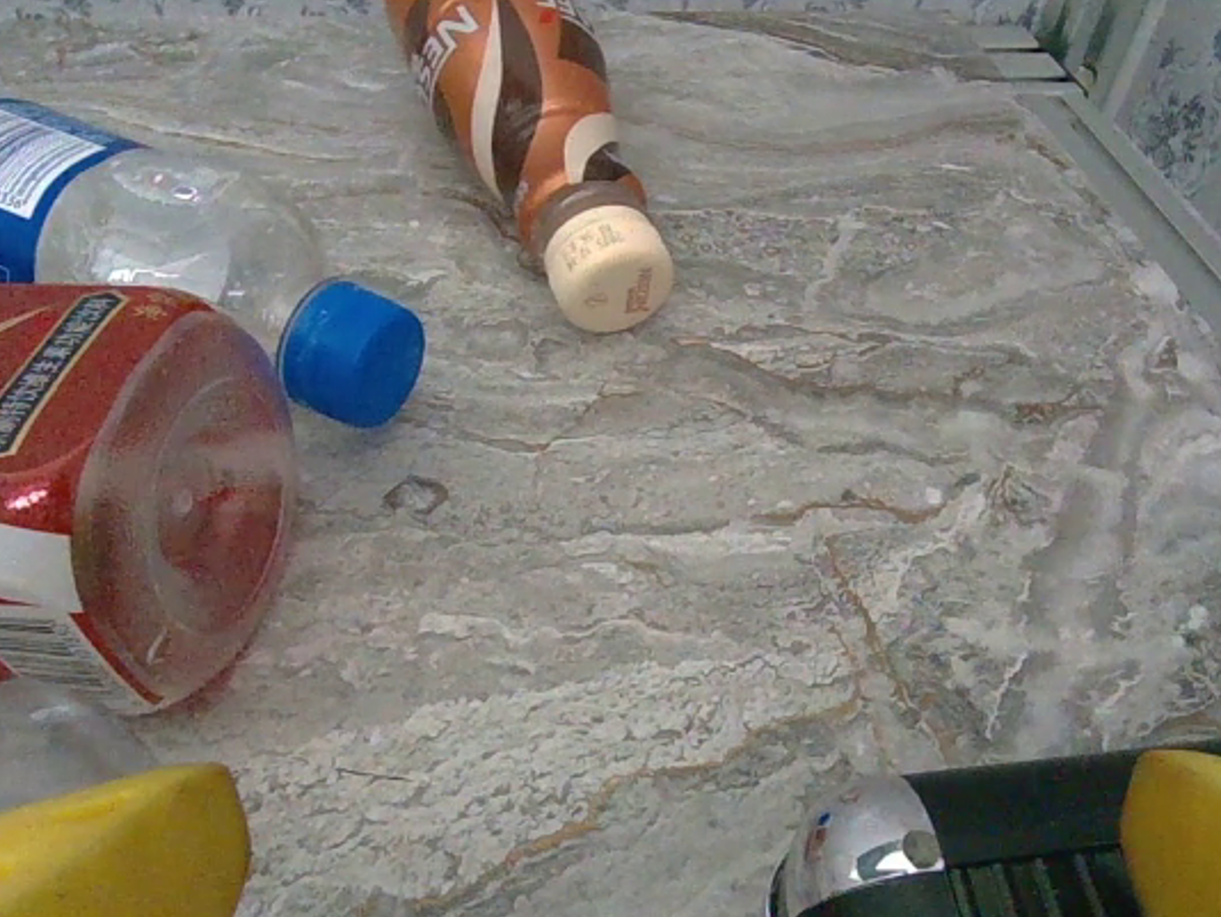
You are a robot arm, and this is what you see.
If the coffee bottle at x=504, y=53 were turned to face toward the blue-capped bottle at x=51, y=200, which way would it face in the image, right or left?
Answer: Left.
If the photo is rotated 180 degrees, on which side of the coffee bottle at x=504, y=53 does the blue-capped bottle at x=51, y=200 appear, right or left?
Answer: Right.
